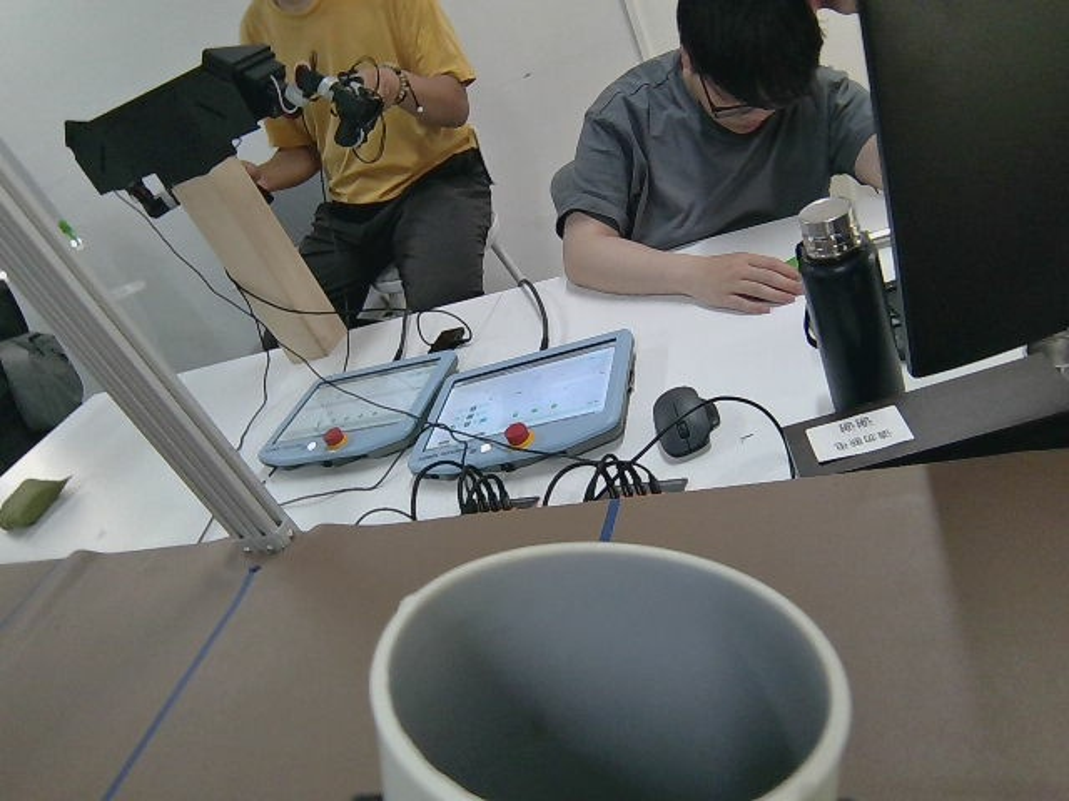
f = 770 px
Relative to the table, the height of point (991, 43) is 10.4 inches.
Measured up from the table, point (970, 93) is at 9.4 inches.
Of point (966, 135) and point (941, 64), point (941, 64) is higher.
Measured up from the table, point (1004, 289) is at 3.3 inches.
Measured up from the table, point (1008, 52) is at 10.0 inches.
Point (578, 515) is 0.0 inches above the table.
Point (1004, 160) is 7.3 inches above the table.
